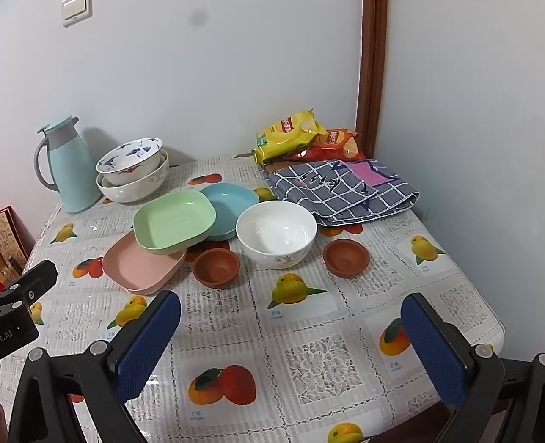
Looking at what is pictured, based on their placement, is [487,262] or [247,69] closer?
[487,262]

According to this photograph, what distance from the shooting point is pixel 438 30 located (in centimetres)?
37.0

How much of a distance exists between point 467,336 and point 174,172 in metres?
0.73

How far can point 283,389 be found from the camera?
259 millimetres

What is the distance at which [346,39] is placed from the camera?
1.953 ft

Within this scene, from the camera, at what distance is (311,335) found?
31.1 centimetres

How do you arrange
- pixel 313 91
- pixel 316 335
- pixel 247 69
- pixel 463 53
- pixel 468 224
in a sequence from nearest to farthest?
pixel 316 335 → pixel 463 53 → pixel 468 224 → pixel 247 69 → pixel 313 91

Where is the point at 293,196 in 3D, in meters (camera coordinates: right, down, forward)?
(0.037, -0.044, 0.465)

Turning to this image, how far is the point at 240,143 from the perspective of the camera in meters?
0.72

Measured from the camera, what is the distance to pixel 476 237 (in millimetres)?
430

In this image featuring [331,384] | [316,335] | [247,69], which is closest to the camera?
[331,384]

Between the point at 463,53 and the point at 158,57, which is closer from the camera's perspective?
the point at 463,53

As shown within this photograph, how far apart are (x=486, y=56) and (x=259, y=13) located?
538mm

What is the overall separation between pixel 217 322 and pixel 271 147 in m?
0.42

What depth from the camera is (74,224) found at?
1.651ft

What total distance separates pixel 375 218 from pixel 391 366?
0.28 metres

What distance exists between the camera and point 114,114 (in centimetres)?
56.6

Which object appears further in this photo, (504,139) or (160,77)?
(160,77)

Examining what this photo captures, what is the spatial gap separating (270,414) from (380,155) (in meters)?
0.75

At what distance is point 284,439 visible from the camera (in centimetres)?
21.1

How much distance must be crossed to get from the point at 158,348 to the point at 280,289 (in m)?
0.30

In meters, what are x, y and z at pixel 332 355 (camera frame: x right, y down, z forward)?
(0.072, 0.166, 0.287)

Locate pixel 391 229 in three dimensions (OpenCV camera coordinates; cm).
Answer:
(22.6, 1.5, 46.0)
